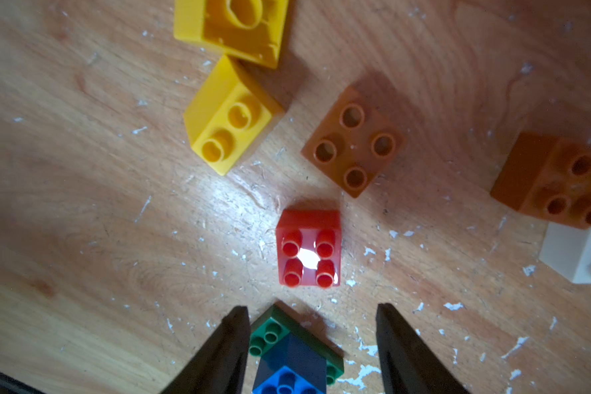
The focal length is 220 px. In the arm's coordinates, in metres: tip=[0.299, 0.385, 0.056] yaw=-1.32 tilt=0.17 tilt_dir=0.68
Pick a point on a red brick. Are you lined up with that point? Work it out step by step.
Red brick: at (308, 248)
Spot straight below the gripper: (316, 286)
Offset right in the image ~ -0.004 m
Offset up in the image ~ 0.019 m
Image right, in the arm's axes = (cos(yaw), sin(yaw)) = (cos(-1.32), sin(-1.32)) = (0.248, -0.969)
Image up, in the arm's axes = (-sin(yaw), cos(yaw)) = (0.969, 0.248)
Move = offset right * image right + offset up * image up = -0.004 * (0.248, -0.969) + 0.019 * (0.969, 0.248) = (0.017, 0.009) m
Goal = tip + move = (0.299, 0.385) + (0.017, 0.009) = (0.316, 0.394) m
Length of the move = sqrt(0.017**2 + 0.009**2) = 0.019 m
Lined up (within 0.02 m)? 0.019 < 0.02, so yes
